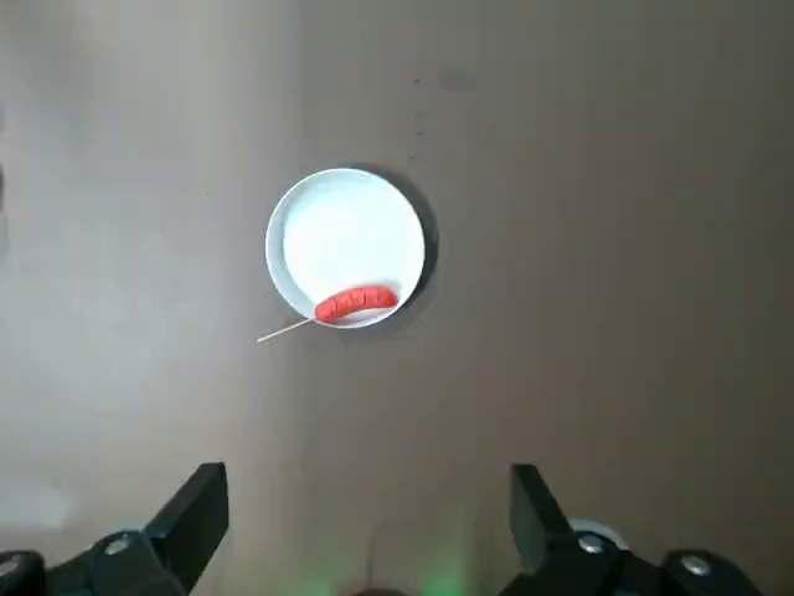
The horizontal offset in the image from the tool tip to the plate near (343,229) is 5.9 centimetres left.
The plate near (343,229) is at a depth of 56.7 centimetres.
